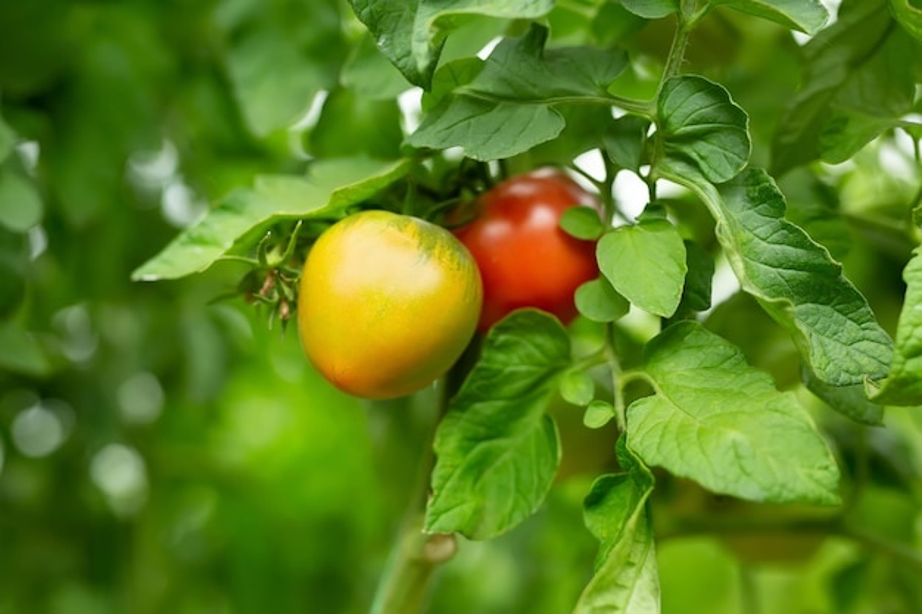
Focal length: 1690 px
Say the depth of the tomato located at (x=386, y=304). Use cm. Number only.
57.3

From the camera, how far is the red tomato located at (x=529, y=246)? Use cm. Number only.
61.4

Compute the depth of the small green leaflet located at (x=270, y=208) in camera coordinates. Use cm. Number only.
62.6

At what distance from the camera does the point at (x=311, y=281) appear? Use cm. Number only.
58.4

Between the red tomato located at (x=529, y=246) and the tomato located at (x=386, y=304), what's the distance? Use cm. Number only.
6.8

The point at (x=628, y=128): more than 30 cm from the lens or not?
yes

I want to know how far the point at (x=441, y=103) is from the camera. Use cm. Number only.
58.3

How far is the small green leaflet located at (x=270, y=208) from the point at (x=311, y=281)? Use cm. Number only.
5.4

